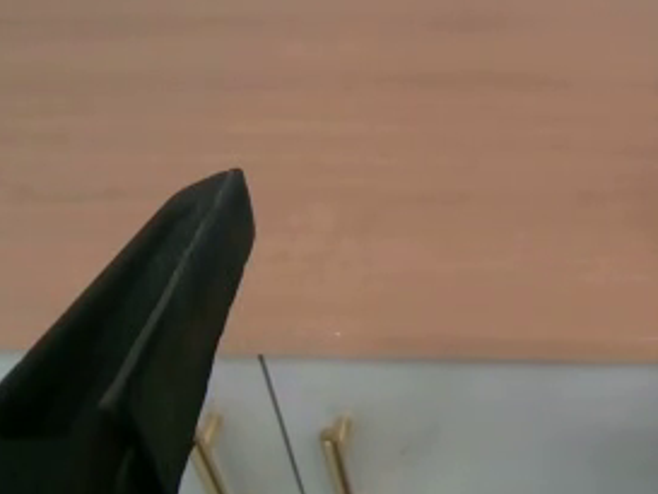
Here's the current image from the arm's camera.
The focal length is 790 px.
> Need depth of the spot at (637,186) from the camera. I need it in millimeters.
The spot at (637,186) sits about 464 mm away.
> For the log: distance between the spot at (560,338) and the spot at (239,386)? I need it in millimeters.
The distance is about 173 mm.
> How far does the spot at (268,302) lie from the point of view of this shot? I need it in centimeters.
It's about 44.0 cm away.
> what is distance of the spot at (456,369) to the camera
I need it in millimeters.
397 mm from the camera.
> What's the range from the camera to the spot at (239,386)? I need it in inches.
Looks like 17.2 in.
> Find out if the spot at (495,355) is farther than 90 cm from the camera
no
